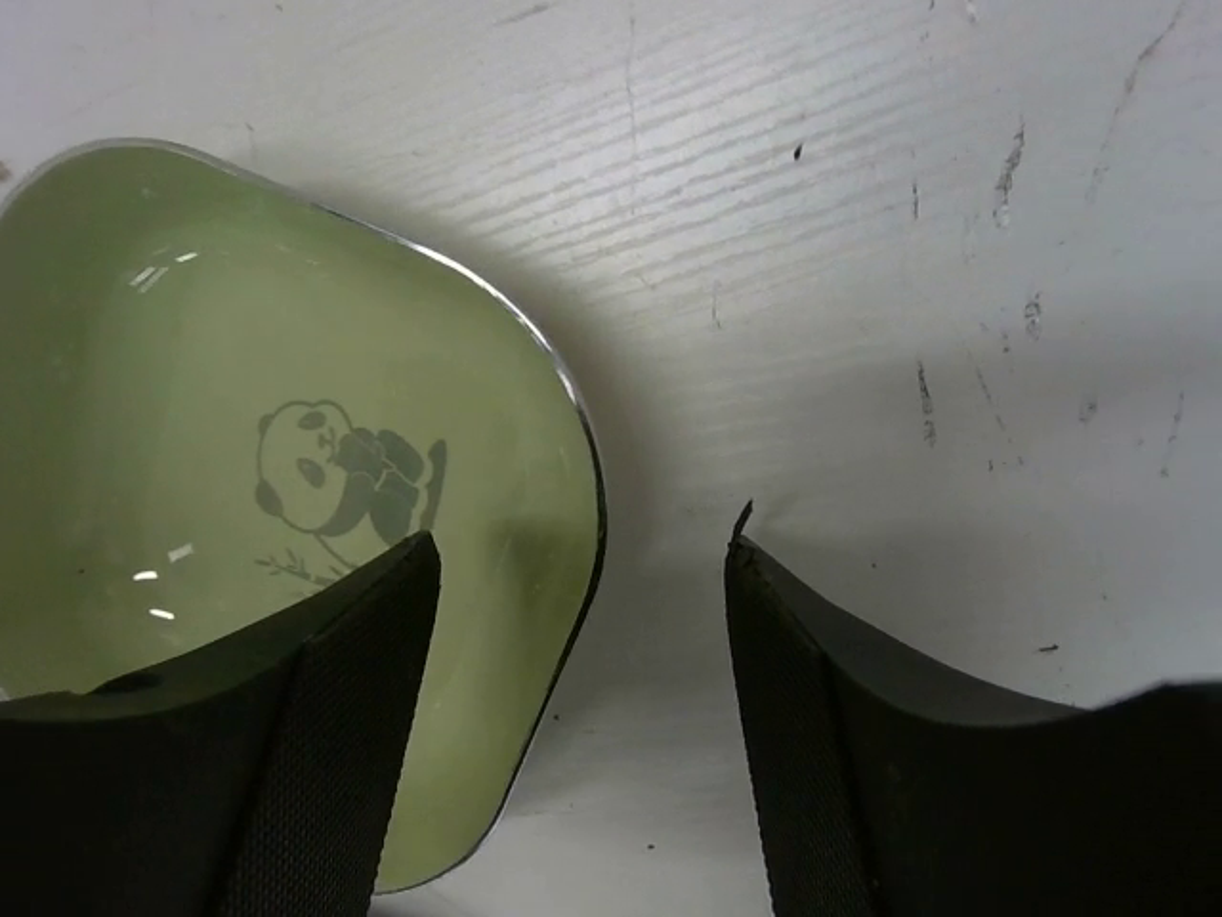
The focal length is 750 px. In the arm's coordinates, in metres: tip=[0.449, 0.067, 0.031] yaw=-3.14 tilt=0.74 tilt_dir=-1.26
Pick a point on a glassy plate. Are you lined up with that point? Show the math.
Glassy plate: at (256, 390)
Where the gripper would land if lowered straight down: (604, 529)
Gap right in the image ≈ -0.088 m
Gap up in the image ≈ 0.028 m
Image right, in the arm's axes = (cos(yaw), sin(yaw)) = (cos(-3.14), sin(-3.14)) = (-1.000, -0.002)
Image up, in the arm's axes = (-sin(yaw), cos(yaw)) = (0.002, -1.000)
Move = gap right × image right + gap up × image up = -0.088 × (-1.000, -0.002) + 0.028 × (0.002, -1.000) = (0.088, -0.028) m
Target = tip + move = (0.449, 0.067) + (0.088, -0.028) = (0.537, 0.039) m
Length of the move = √(0.088² + (-0.028)²) = 0.092 m
Lined up (within 0.02 m)? 0.092 ≥ 0.02, so no
